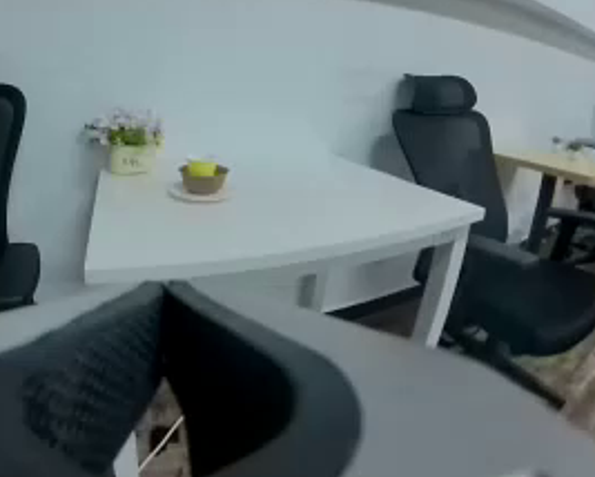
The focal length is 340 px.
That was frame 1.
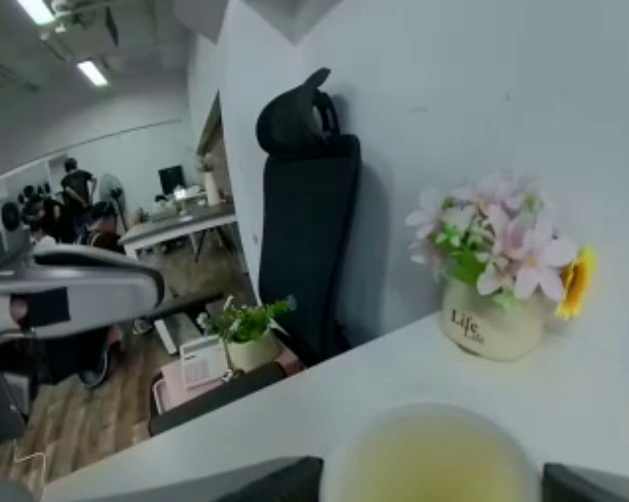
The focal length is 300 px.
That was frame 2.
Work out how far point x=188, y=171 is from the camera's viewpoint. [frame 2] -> 521.0 centimeters.
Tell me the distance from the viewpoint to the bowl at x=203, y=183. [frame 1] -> 69.8 centimeters.
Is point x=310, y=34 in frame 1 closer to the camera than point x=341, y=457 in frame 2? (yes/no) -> No.
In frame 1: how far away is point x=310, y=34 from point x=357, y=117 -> 35.3 centimeters.
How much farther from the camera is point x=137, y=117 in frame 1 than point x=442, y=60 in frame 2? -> 36.3 centimeters.
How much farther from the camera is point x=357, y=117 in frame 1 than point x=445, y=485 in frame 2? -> 116.1 centimeters.
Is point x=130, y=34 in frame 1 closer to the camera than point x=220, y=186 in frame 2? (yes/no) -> Yes.
